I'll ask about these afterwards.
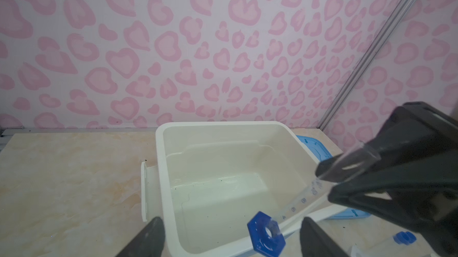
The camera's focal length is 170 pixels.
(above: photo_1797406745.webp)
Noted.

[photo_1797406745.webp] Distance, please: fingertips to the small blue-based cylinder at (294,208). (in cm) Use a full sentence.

The gap between the jaw tips and the small blue-based cylinder at (294,208) is about 7.8 cm.

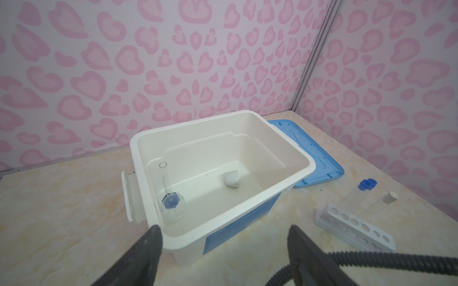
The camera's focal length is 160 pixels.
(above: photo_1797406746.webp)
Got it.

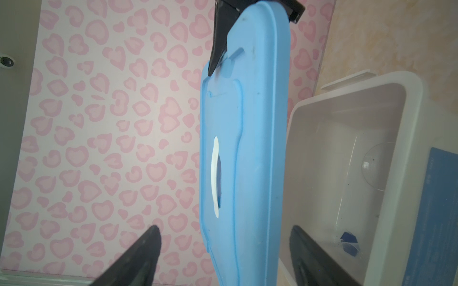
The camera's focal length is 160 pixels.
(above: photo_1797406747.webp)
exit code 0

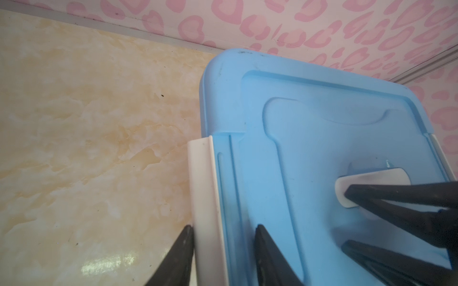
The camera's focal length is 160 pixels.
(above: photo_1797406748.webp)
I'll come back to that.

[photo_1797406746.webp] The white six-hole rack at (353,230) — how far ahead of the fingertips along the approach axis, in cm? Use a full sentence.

The fingertips would draw even with the white six-hole rack at (353,230) after a forward move of 18.2 cm.

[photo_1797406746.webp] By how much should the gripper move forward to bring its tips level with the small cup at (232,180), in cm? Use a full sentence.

Looking down the gripper's axis, the fingertips are behind the small cup at (232,180) by 32.0 cm.

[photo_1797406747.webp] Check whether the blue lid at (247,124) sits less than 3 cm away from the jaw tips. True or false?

false

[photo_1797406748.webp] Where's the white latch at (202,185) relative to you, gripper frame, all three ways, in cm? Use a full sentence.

The arm brings its fingertips to the white latch at (202,185) by translating the gripper 1.1 cm to the left, 2.4 cm up and 1.3 cm forward.

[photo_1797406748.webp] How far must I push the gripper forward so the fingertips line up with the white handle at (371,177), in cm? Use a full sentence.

The axial distance from the jaws to the white handle at (371,177) is 5.5 cm.

